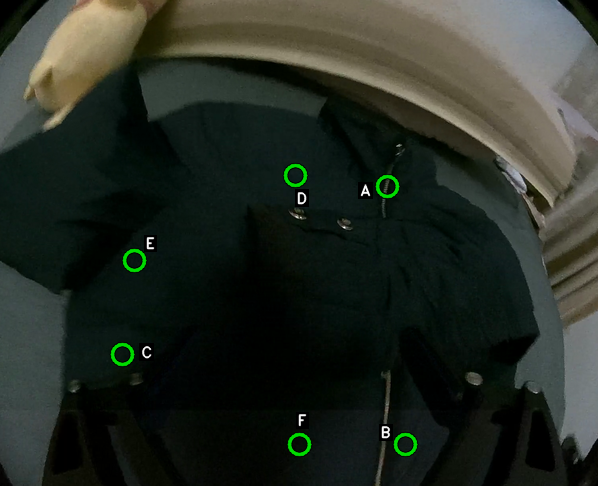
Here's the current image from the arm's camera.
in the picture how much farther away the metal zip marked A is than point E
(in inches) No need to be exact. Roughly 4 inches
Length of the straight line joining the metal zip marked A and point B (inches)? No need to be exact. Roughly 9 inches
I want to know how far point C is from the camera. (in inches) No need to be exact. Roughly 4 inches
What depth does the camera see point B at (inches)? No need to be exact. Roughly 5 inches
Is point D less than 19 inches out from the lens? Yes
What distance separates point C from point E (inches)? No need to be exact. Roughly 2 inches
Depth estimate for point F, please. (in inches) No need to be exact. Roughly 4 inches
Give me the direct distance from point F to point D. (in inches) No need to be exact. Roughly 8 inches
